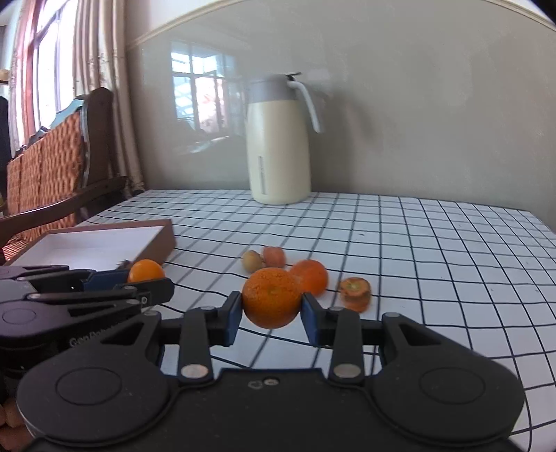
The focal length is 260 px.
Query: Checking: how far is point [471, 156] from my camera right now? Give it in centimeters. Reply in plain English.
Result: That's 45.8 cm.
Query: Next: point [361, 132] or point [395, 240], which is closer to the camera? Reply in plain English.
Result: Going with point [395, 240].
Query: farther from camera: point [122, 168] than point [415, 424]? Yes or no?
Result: yes
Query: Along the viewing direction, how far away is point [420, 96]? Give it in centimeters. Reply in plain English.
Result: Roughly 45.7 cm from the viewpoint.
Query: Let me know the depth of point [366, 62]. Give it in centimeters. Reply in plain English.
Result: Point [366, 62] sits about 46.9 cm away.
